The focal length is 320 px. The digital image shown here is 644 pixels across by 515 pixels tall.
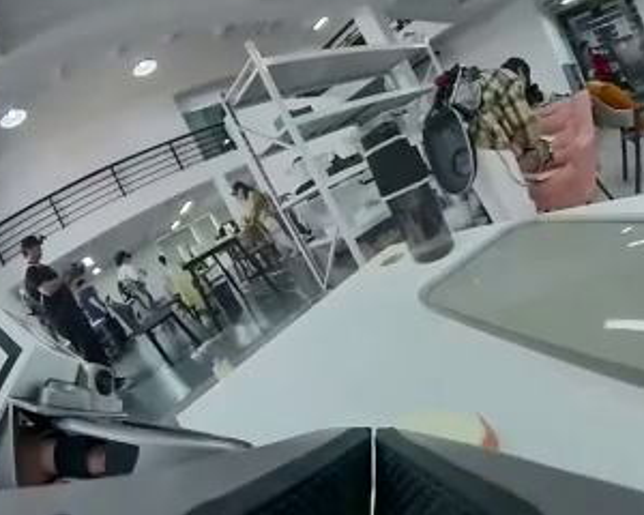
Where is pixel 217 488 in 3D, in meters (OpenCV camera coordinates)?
(-0.029, 0.058, 0.073)

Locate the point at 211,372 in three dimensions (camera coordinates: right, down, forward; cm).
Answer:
(-80.8, 81.0, 226.0)

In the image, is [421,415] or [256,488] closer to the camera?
[256,488]

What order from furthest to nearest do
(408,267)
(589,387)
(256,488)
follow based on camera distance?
(408,267)
(589,387)
(256,488)

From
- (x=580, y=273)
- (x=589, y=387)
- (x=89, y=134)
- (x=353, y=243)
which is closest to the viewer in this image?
(x=589, y=387)

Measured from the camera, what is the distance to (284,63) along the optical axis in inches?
81.67

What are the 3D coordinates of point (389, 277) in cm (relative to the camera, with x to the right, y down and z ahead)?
(12.7, 3.9, 60.7)

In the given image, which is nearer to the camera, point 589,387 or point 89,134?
point 589,387

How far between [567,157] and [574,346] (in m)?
2.13

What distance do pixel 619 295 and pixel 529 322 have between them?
0.298 ft

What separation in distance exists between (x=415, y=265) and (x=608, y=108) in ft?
7.78

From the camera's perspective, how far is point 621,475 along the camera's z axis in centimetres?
10.9

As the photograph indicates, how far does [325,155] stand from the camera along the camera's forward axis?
260.5 centimetres

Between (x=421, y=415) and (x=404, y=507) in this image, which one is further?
(x=421, y=415)

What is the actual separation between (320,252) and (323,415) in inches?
88.84

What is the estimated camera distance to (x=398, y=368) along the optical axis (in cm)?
33.7

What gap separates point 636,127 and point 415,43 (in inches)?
84.02

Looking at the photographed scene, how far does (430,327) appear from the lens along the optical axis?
375mm

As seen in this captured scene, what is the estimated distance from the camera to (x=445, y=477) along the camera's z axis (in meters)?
0.07

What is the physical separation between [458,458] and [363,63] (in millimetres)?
3251

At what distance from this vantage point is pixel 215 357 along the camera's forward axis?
2.55 metres

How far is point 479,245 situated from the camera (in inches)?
19.62

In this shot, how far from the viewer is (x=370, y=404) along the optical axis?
30.5 cm
